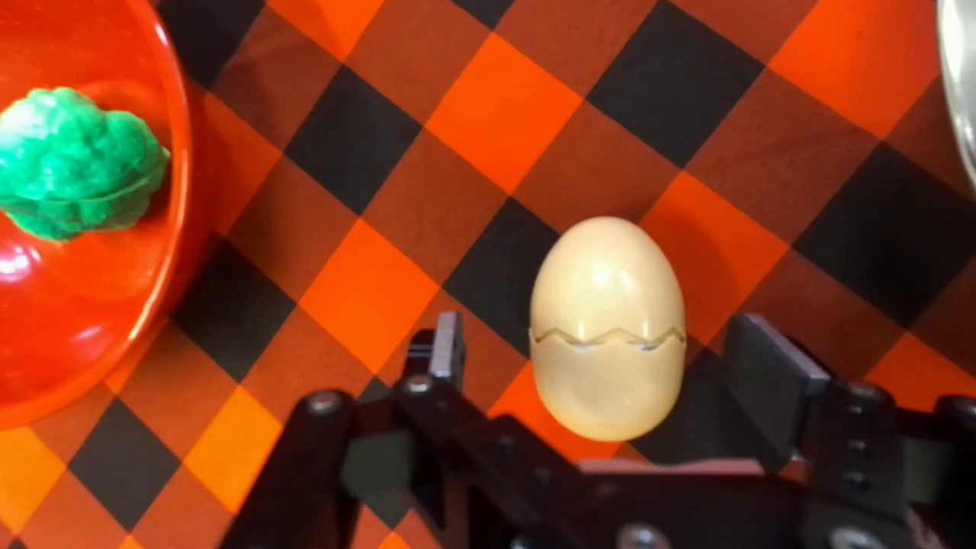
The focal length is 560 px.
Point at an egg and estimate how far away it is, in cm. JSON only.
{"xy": [607, 296], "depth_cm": 15.1}
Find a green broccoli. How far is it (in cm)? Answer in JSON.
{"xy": [76, 164], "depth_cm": 18.4}
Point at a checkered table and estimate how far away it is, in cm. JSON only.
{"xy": [507, 115], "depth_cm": 19.9}
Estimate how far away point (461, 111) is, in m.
0.202
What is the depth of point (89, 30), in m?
0.213
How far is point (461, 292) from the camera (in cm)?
20.4
